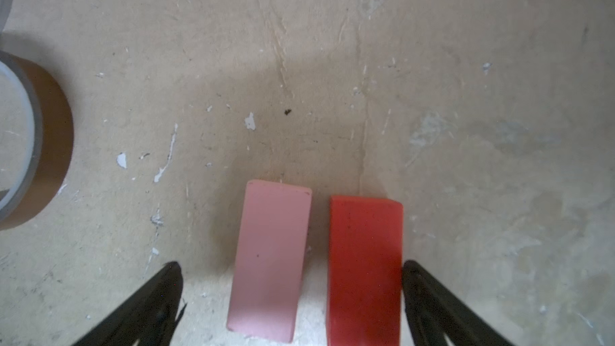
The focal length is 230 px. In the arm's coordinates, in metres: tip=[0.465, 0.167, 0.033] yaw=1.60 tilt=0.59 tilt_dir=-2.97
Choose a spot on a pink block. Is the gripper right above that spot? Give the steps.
Pink block: pixel (267, 280)
Spot straight below the gripper: (288, 275)
Gap right in the picture ≈ -0.009 m
Gap up in the picture ≈ -0.002 m
Picture right, in the arm's axes = (cos(yaw), sin(yaw)) = (cos(1.60), sin(1.60)) = (-0.029, 1.000)
Picture up, in the arm's axes = (-sin(yaw), cos(yaw)) = (-1.000, -0.029)
Move = gap right × picture right + gap up × picture up = -0.009 × (-0.029, 1.000) + (-0.002) × (-1.000, -0.029) = (0.002, -0.009) m
New position = tip + move = (0.465, 0.167) + (0.002, -0.009) = (0.467, 0.158) m
Length of the move = √(0.002² + (-0.009)²) = 0.009 m
Lined up (within 0.02 m)? 0.009 < 0.02, so yes
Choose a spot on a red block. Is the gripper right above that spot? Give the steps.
Red block: pixel (366, 227)
Spot straight below the gripper: (288, 275)
Gap right in the picture ≈ 0.033 m
Gap up in the picture ≈ 0.019 m
Picture right, in the arm's axes = (cos(yaw), sin(yaw)) = (cos(1.60), sin(1.60)) = (-0.029, 1.000)
Picture up, in the arm's axes = (-sin(yaw), cos(yaw)) = (-1.000, -0.029)
Move = gap right × picture right + gap up × picture up = 0.033 × (-0.029, 1.000) + 0.019 × (-1.000, -0.029) = (-0.020, 0.032) m
New position = tip + move = (0.465, 0.167) + (-0.020, 0.032) = (0.445, 0.199) m
Length of the move = √((-0.020)² + 0.032²) = 0.038 m
Lined up (within 0.02 m)? 0.038 ≥ 0.02, so no
